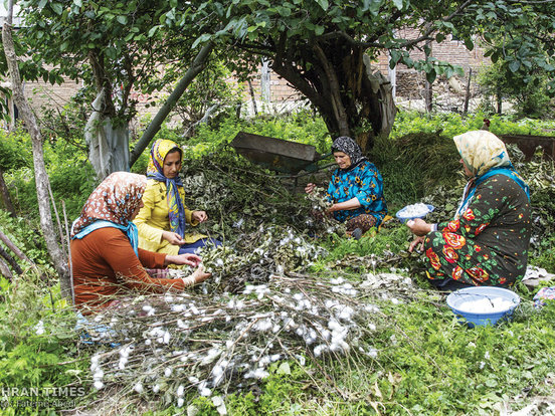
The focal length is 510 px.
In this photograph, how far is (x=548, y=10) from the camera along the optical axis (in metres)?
4.73

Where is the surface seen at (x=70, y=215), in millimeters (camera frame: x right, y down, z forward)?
(-2480, 90, 6125)

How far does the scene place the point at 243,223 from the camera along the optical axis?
17.3 feet

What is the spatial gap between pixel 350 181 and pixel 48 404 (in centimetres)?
376

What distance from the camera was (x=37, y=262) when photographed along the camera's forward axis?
5.42m

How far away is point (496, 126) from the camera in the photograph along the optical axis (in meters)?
9.30

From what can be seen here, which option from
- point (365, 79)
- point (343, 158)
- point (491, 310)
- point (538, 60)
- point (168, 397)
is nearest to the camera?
point (168, 397)

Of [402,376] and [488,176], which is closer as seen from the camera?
[402,376]

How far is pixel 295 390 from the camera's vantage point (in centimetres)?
272

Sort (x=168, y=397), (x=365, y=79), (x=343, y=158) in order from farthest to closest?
(x=365, y=79) > (x=343, y=158) > (x=168, y=397)

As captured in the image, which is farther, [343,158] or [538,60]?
[343,158]

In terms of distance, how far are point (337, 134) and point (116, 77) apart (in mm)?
2942

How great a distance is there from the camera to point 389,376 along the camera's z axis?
2760 mm

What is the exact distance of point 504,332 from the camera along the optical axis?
312 centimetres

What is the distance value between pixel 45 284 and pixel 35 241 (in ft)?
8.91

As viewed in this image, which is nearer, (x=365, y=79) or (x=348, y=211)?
(x=348, y=211)

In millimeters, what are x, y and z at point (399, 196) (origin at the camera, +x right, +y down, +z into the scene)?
(1564, -148, 6443)

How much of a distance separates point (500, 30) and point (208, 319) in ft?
12.8

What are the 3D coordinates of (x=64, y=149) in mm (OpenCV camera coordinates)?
(-3382, -936, 8116)

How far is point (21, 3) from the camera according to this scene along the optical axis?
14.7 feet

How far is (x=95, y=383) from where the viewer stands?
8.61 feet

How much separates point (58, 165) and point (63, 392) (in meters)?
6.24

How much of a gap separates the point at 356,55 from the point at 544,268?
361cm
